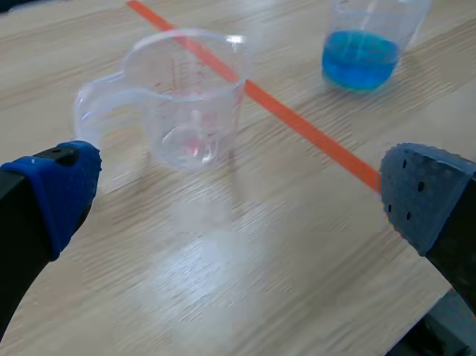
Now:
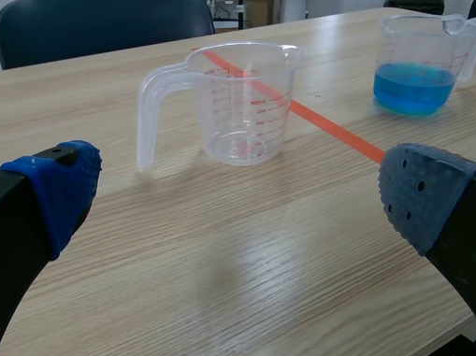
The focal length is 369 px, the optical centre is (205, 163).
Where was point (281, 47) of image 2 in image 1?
[229, 40]
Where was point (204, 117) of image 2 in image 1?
[151, 128]
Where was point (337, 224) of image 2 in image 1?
[293, 236]
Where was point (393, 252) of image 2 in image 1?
[345, 264]
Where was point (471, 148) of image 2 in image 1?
[413, 129]
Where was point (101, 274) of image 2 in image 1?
[62, 325]
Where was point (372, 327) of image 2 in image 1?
[330, 352]
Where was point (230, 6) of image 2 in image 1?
out of view
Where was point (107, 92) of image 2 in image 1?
[32, 73]
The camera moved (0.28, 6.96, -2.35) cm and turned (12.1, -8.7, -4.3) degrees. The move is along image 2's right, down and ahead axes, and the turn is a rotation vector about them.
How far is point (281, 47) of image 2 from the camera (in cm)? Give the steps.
Same point in image 1: (229, 40)
Lens distortion: small
With the camera's turn undone = (229, 40) rotated by (-12.1, 8.7, 4.3) degrees = (290, 124)
Shift in y = 124 - 47 = 77 px
Pixels from centre = 124 - 163 = -39 px
Depth = (focal length × move down - pixels from centre × move ahead) / shift = (369 × 6.96 - (-39) × (-2.35)) / 77 = (2568.24 - 91.65) / 77 = 2476.59 / 77 = 32.2 cm
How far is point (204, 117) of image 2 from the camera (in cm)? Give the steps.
Same point in image 1: (151, 128)
Lens distortion: small
With the camera's turn undone = (151, 128) rotated by (-12.1, 8.7, 4.3) degrees = (207, 204)
Shift in y = 204 - 117 = 87 px
Pixels from centre = 204 - 163 = 41 px
Depth = (focal length × move down - pixels from centre × move ahead) / shift = (369 × 6.96 - 41 × (-2.35)) / 87 = (2568.24 - (-96.35)) / 87 = 2664.59 / 87 = 30.6 cm
